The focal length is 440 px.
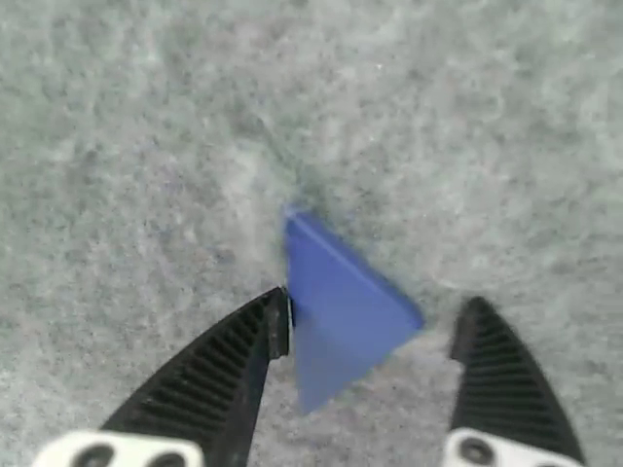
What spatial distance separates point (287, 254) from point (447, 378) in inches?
2.37

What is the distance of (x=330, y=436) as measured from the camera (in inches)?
5.79

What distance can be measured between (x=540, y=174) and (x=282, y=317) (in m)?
0.072

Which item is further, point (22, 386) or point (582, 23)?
point (22, 386)

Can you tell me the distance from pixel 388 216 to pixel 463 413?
49 mm

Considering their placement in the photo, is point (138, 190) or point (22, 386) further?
point (22, 386)

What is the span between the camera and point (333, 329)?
12.2 centimetres

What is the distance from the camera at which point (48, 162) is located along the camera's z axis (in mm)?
121

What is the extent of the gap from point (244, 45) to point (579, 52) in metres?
0.072

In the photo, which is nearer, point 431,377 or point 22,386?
point 431,377

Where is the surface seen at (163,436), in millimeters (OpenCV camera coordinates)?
(-25, 36, 78)

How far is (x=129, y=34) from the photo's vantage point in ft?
0.342

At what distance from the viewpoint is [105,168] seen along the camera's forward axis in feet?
0.392

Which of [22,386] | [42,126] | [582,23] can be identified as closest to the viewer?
[582,23]

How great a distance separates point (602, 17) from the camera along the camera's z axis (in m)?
0.089

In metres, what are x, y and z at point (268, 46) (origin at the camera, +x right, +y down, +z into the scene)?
(-0.009, -0.042, 0.101)

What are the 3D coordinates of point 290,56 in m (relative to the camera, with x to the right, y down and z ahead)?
(-0.004, -0.039, 0.101)

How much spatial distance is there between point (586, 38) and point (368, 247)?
0.217ft

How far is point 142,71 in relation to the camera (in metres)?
0.107

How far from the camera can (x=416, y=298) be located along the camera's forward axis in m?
0.121

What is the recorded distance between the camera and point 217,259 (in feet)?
0.414

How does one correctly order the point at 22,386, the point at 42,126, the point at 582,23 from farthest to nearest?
1. the point at 22,386
2. the point at 42,126
3. the point at 582,23

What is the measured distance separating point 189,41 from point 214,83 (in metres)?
0.011
